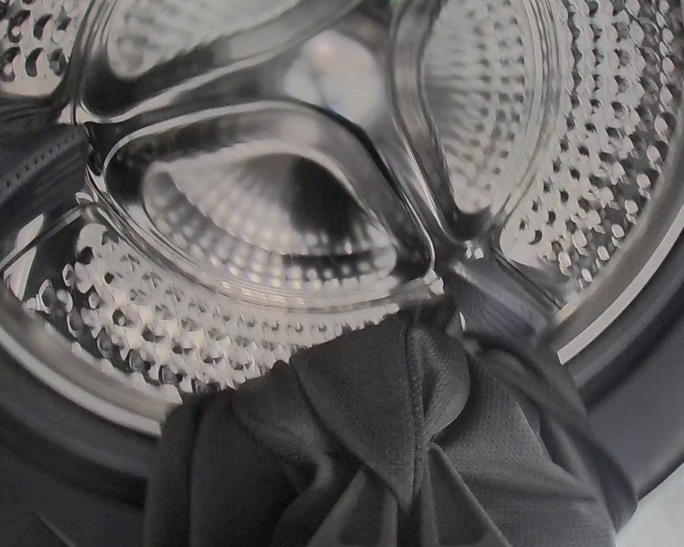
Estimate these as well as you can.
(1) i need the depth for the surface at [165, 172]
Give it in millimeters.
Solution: 242
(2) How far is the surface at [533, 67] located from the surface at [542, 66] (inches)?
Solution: 0.4
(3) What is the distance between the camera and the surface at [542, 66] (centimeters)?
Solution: 17.4
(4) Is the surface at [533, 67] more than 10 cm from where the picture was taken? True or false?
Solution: true
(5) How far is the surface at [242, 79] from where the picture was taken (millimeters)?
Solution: 201
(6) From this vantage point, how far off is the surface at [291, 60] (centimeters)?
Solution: 19.3
